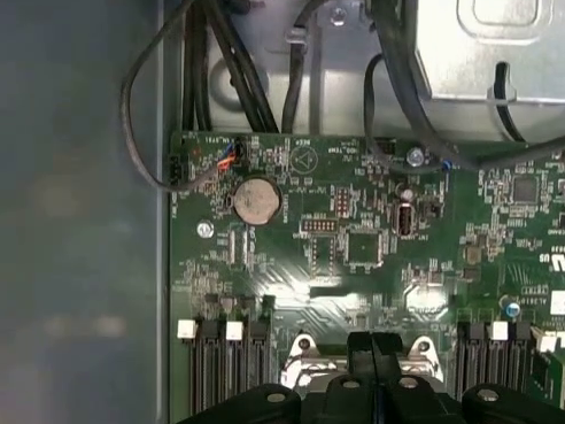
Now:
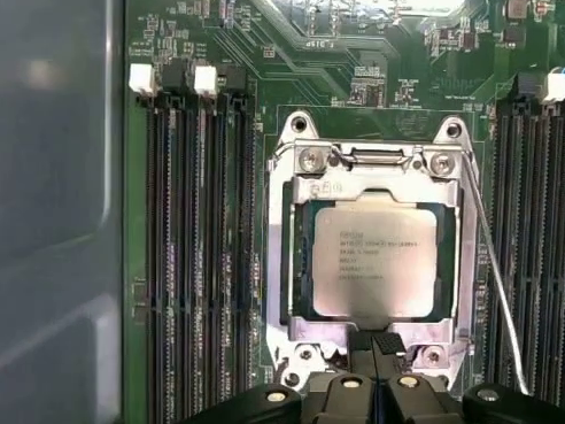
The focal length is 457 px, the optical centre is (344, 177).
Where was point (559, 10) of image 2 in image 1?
[508, 252]
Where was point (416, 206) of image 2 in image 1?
hidden
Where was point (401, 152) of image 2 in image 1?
hidden
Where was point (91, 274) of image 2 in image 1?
out of view
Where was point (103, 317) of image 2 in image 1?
out of view
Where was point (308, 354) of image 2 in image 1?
out of view
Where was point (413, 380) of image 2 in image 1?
on the gripper
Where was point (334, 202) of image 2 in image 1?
hidden
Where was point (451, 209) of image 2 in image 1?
hidden
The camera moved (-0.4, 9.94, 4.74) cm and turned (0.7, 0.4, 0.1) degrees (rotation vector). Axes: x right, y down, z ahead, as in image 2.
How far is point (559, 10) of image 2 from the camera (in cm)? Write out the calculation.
In image 1: (508, 252)
Lens distortion: small
With the camera's turn undone = (508, 252) rotated by (-0.7, -0.4, -0.1) degrees = (505, 257)
Disparity in y = 257 − 10 = 247 px
Pixels from centre = 257 − 177 = 80 px
Depth = (focal length × move down − pixels from centre × move ahead) ÷ disparity = (457 × 9.94 − 80 × 4.74) ÷ 247 = (4542.58 − 379.2) ÷ 247 = 4163.38 ÷ 247 = 16.9 cm
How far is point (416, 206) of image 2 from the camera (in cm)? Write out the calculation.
In image 1: hidden, so can't triangulate
Estimated depth ≈ 16.2 cm
